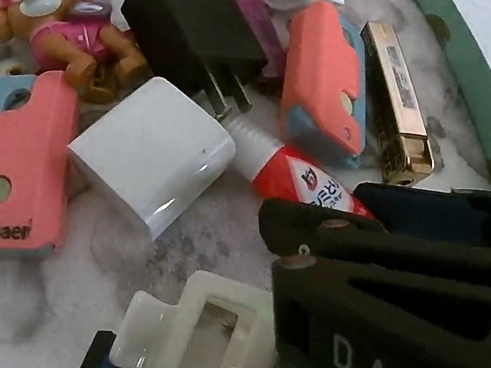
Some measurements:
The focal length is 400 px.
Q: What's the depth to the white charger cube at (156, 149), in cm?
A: 12.7 cm
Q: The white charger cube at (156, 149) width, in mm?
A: 44 mm
